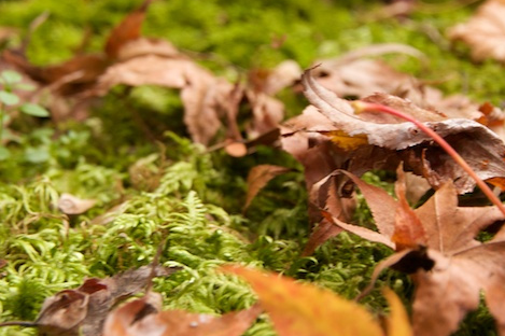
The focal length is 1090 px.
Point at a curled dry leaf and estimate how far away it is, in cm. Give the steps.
Position in the image: (160, 71)
Endpoints: (9, 56), (282, 105)
Span in pixels = √((282 − 9)² + (105 − 56)²) = 277 px
Physical span ≈ 7.2 cm
Depth = focal length × physical span ÷ span in pixels = 1090 × 7.2 ÷ 277 = 28.3 cm
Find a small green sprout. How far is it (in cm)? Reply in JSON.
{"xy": [4, 109], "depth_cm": 26.8}
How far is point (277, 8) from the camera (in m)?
0.34
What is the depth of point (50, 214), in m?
0.24
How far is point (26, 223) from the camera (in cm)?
24.1
